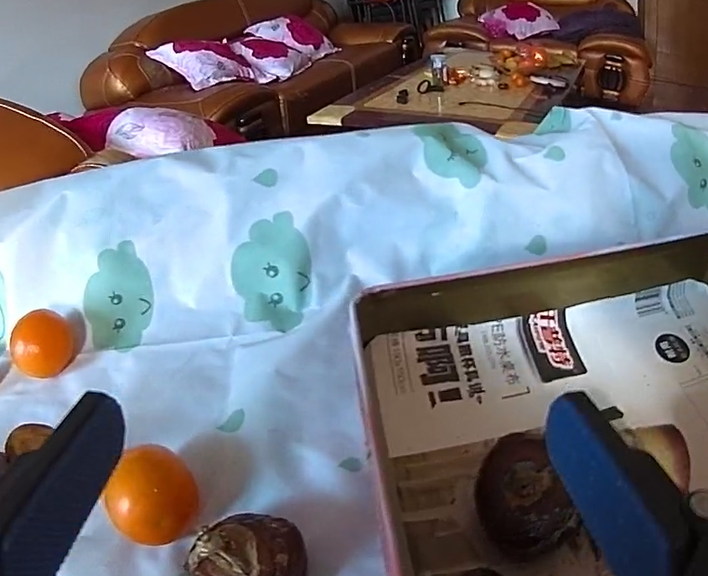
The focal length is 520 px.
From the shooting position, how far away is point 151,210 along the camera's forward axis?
0.28 m

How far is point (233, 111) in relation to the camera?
6.416 feet

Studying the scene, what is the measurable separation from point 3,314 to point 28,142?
0.94m

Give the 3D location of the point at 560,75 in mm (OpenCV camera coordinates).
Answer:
(871, -871, 1884)

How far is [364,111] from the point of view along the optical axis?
1638mm

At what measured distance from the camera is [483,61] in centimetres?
206.5

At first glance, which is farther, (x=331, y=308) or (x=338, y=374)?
(x=331, y=308)

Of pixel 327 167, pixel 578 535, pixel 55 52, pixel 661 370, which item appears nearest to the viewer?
pixel 578 535

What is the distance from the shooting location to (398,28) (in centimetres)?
327.9

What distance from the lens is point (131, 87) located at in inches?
83.31

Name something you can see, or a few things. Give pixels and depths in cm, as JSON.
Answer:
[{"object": "wrinkled fruit", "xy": [245, 568], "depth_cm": 13.5}, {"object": "cloth", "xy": [223, 214], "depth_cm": 27.7}]

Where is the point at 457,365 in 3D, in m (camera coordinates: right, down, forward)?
(0.045, 0.034, 0.217)

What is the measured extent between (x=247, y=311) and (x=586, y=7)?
3.90 metres

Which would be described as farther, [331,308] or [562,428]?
[331,308]

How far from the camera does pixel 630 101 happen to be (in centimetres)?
276.7

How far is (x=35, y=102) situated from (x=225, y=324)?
97.30 inches

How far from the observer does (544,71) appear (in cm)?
188.2

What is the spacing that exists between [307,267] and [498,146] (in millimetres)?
134
